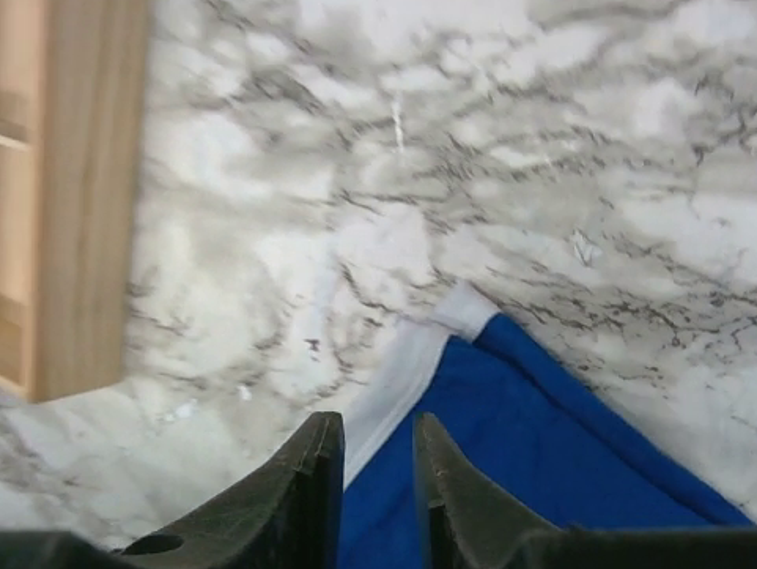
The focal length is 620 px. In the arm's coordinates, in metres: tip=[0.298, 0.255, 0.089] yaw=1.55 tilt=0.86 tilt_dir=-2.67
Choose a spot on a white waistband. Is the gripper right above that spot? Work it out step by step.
White waistband: pixel (394, 386)
Where the gripper would land: (488, 375)
Gap right in the picture ≈ -0.040 m
Gap up in the picture ≈ -0.008 m
Picture right, in the arm's axes = (cos(yaw), sin(yaw)) = (cos(1.55), sin(1.55)) = (0.021, 1.000)
Picture up, in the arm's axes = (-sin(yaw), cos(yaw)) = (-1.000, 0.021)
Move = gap right · picture right + gap up · picture up = -0.040 · (0.021, 1.000) + (-0.008) · (-1.000, 0.021) = (0.007, -0.040) m
Goal = tip + move = (0.298, 0.255) + (0.007, -0.040) = (0.305, 0.215) m
Length of the move = √(0.007² + (-0.040)²) = 0.041 m
Lined up (within 0.02 m)? 0.041 ≥ 0.02, so no
